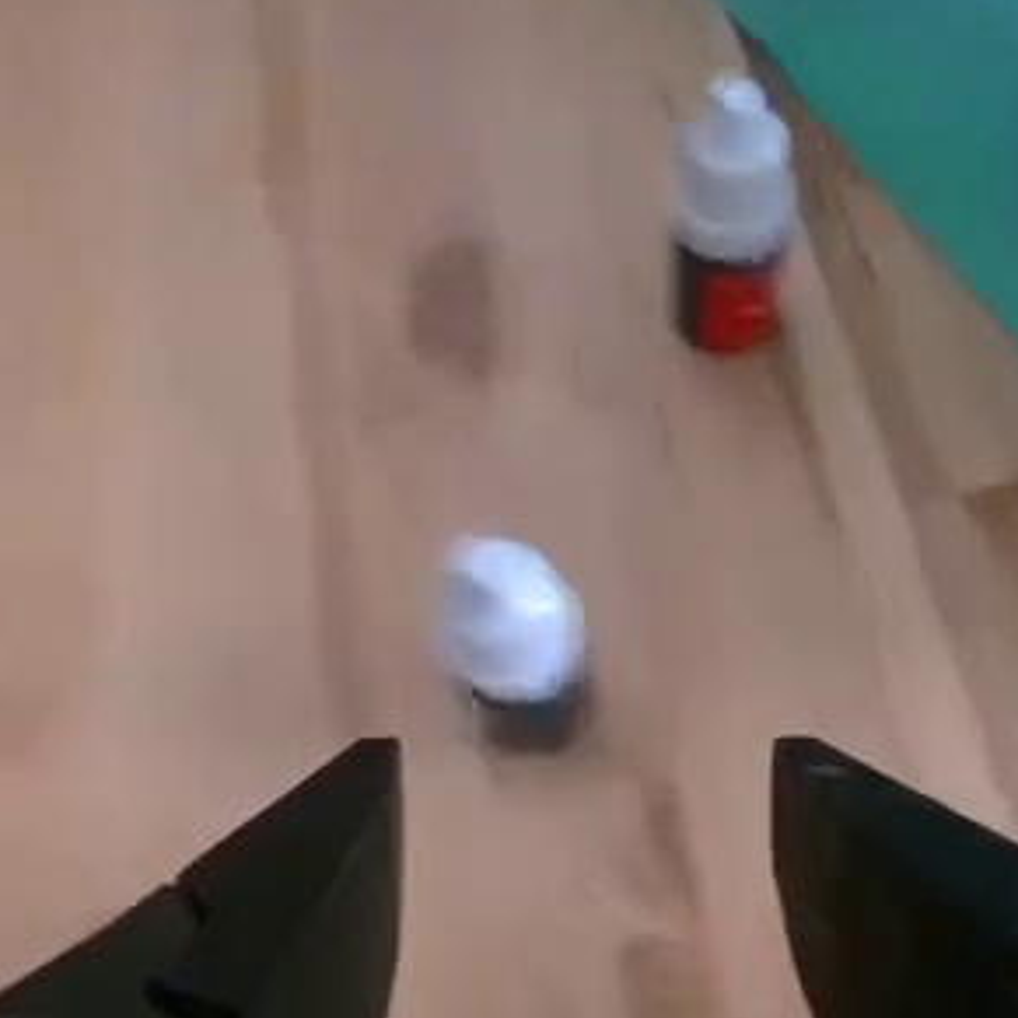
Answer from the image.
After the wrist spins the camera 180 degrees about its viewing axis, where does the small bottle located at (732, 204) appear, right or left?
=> left
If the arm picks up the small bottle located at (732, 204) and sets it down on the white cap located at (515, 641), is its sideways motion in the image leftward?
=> yes
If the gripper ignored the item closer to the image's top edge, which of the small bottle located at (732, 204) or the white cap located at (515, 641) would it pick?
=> the white cap
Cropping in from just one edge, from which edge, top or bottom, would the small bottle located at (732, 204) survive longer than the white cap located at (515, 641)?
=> bottom
